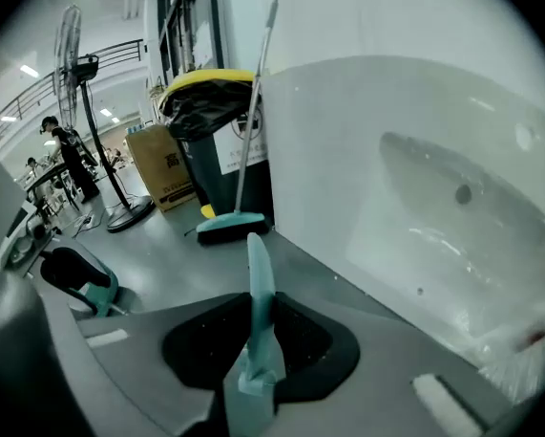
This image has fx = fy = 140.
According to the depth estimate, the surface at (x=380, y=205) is 9.7in from the camera.
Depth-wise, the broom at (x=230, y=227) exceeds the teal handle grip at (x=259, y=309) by 16.7in.
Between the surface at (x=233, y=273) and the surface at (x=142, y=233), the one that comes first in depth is the surface at (x=233, y=273).
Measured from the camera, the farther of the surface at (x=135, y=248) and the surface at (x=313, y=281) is the surface at (x=135, y=248).
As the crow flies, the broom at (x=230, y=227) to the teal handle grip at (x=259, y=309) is 17.7in.
